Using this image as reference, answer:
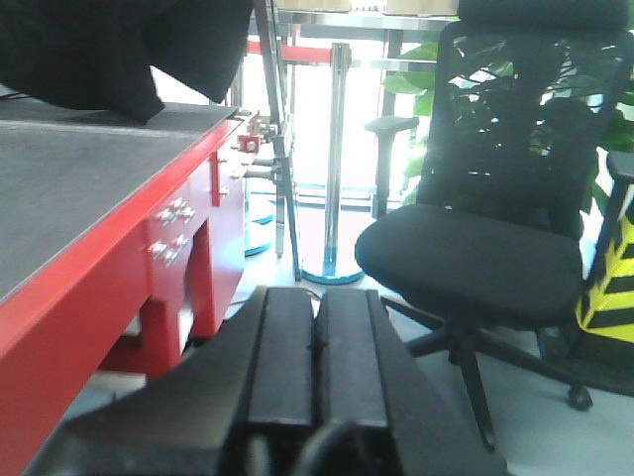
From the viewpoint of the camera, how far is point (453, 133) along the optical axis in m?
1.407

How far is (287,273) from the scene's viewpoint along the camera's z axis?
195.0 cm

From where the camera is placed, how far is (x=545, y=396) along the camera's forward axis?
4.435 ft

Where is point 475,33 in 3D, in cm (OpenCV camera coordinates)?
(45.5, -49.2, 134.6)

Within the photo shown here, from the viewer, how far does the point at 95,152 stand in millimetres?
661

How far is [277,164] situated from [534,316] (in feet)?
2.326

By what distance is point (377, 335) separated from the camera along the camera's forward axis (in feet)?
0.313

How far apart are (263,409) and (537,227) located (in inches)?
56.69

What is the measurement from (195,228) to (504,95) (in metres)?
1.040

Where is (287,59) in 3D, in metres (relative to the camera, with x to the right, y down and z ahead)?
(-0.074, -0.543, 1.723)

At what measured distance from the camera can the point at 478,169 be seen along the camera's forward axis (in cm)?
140.2

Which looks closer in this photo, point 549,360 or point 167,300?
point 167,300

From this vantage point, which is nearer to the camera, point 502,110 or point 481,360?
point 502,110

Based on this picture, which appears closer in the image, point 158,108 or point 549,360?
point 158,108

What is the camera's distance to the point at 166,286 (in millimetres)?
547

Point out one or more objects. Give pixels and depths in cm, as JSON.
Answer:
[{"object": "red table", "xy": [90, 208], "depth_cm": 47.5}]

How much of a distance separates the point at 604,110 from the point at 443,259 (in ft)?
1.940

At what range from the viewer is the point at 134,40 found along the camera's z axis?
77.5cm
